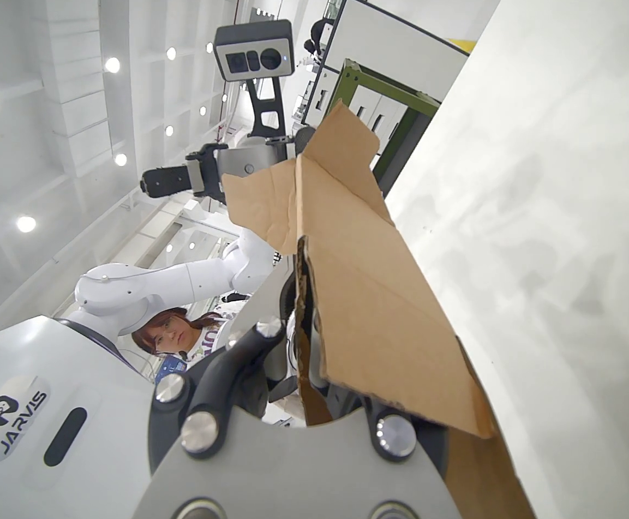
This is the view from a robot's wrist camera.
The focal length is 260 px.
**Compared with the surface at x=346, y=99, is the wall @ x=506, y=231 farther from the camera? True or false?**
False

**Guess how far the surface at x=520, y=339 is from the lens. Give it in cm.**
About 20.7 centimetres

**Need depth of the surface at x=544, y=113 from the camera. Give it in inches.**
About 9.1 inches

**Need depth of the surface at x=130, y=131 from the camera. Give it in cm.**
About 412.7 centimetres

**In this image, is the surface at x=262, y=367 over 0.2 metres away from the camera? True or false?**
False

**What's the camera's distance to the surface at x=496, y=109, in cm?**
About 29.9 centimetres

